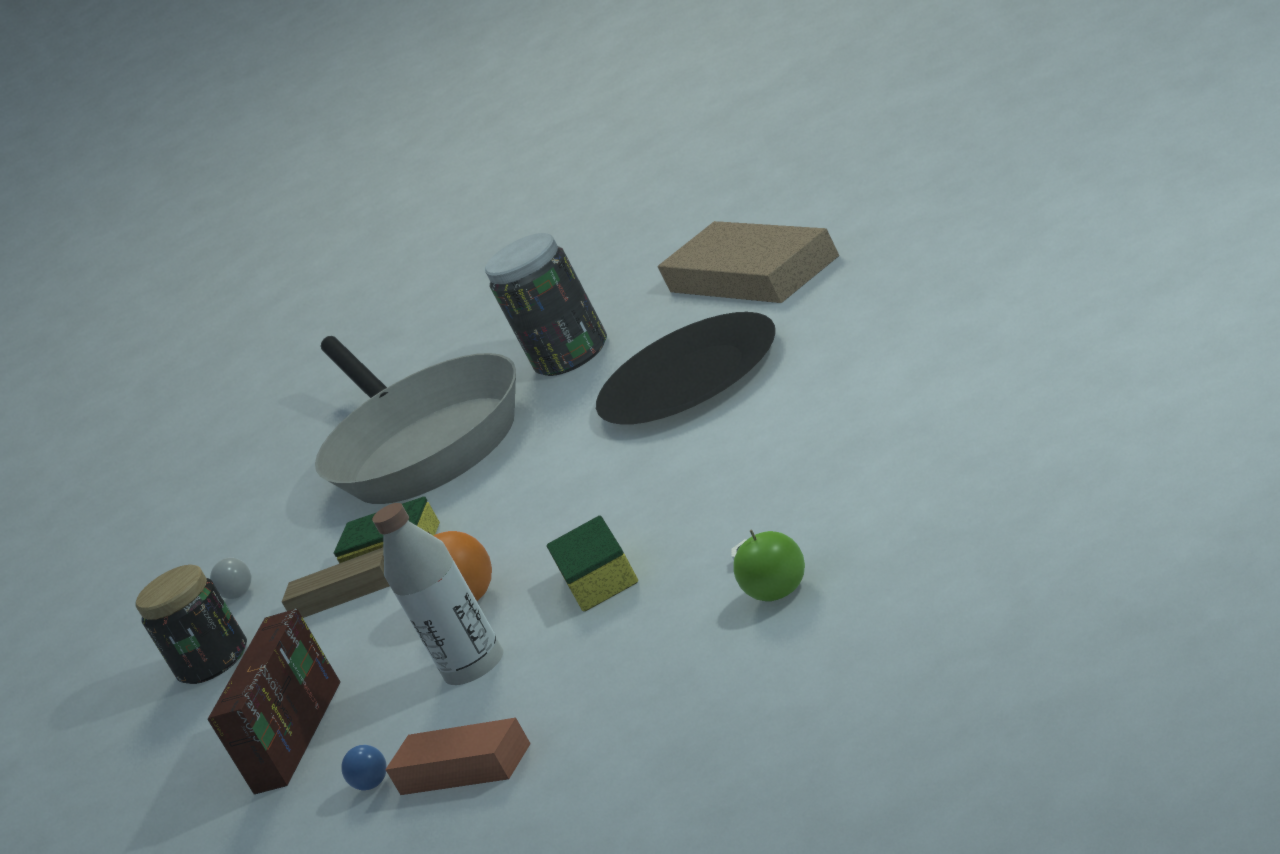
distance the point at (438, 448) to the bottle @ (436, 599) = 2 feet
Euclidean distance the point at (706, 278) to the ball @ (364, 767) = 3 feet
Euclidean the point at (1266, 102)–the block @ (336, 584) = 3 feet
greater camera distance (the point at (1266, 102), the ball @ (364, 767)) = the point at (1266, 102)
